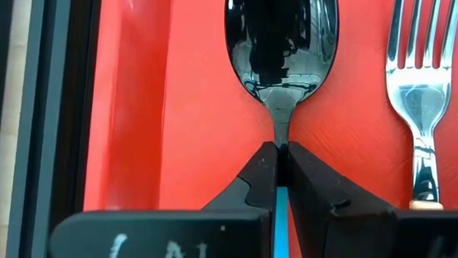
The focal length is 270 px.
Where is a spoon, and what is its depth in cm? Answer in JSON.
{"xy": [282, 2], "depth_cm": 9.5}
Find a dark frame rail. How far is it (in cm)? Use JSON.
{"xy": [48, 192], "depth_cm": 12.3}
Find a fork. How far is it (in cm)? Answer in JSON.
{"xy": [417, 86], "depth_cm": 10.4}
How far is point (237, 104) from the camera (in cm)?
12.0
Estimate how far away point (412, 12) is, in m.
0.109
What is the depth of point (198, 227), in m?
0.035
